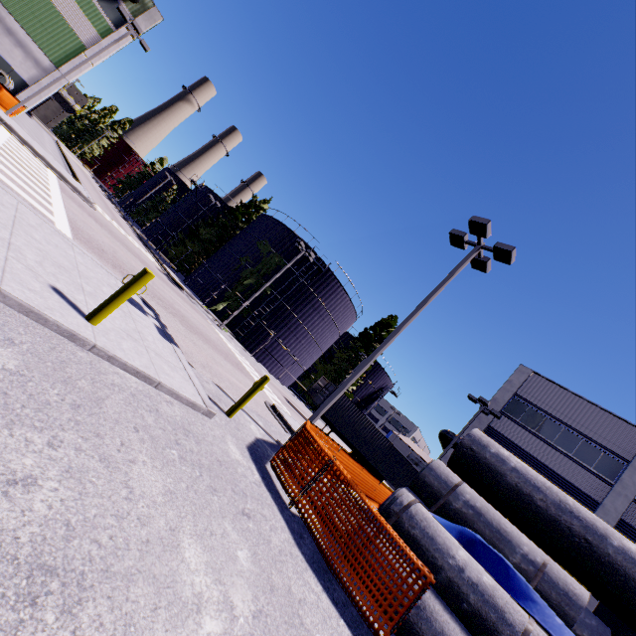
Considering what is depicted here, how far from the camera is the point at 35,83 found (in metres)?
25.5

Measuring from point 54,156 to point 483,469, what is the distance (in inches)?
1624

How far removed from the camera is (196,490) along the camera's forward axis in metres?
3.99

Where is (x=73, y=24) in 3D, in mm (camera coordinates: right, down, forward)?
(-19583, -23476, 25422)

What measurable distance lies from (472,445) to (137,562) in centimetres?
608

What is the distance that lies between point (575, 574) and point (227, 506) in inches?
224

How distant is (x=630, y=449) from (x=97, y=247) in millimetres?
30942

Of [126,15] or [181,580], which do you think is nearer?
[181,580]

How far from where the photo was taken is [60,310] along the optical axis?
4.47 m

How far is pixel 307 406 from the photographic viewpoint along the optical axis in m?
42.3

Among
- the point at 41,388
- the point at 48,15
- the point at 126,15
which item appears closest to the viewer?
the point at 41,388

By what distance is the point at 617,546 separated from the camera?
4.95 metres

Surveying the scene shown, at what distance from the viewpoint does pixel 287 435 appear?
12.5 metres

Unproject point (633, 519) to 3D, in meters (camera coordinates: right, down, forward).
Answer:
(18.08, 11.53, 18.22)

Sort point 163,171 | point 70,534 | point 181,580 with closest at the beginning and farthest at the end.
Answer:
1. point 70,534
2. point 181,580
3. point 163,171

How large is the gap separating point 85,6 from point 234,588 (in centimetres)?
3961

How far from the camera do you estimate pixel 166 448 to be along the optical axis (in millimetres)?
4199

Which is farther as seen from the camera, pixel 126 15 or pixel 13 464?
pixel 126 15

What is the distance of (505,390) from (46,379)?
27894 millimetres

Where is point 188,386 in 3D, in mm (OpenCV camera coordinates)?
(-2670, 1401, 6547)

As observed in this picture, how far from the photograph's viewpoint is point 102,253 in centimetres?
1164

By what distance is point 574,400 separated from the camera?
22625mm

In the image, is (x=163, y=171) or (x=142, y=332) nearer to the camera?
(x=142, y=332)
